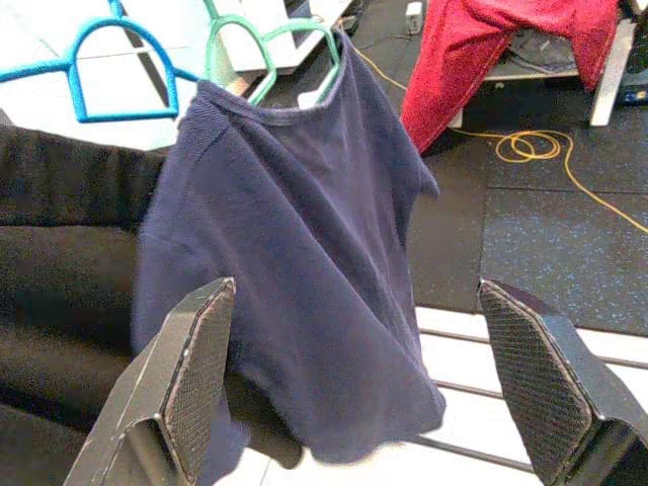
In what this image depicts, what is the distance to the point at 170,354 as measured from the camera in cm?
7.8

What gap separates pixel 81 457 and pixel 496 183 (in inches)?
48.25

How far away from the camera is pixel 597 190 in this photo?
1.055m

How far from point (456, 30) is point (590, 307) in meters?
0.759

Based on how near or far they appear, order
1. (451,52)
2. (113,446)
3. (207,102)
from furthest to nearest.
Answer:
1. (451,52)
2. (207,102)
3. (113,446)

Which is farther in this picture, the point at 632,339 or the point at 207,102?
the point at 632,339

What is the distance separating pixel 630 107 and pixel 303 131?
1.394 m

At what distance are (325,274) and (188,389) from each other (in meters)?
0.201

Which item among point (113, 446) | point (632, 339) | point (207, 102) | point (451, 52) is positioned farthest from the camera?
point (451, 52)

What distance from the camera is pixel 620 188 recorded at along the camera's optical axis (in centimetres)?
104.3

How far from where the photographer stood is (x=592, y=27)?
98.3 centimetres

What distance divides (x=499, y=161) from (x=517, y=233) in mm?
295

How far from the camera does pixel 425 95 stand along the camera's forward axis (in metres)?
1.186

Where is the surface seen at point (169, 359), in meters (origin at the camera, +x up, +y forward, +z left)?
(-0.024, 0.076, 0.029)

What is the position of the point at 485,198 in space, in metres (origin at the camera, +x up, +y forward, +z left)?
(0.094, 1.125, -0.444)

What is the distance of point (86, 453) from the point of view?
0.067 metres

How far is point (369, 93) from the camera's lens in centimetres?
37.3

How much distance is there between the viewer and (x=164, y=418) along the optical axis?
6.8cm

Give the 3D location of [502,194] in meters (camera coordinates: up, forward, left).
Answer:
(0.105, 1.124, -0.491)

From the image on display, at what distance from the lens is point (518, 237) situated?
3.333 feet

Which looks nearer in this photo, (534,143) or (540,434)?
(540,434)

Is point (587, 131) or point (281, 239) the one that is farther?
point (587, 131)

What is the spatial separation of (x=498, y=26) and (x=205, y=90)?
106.0 cm
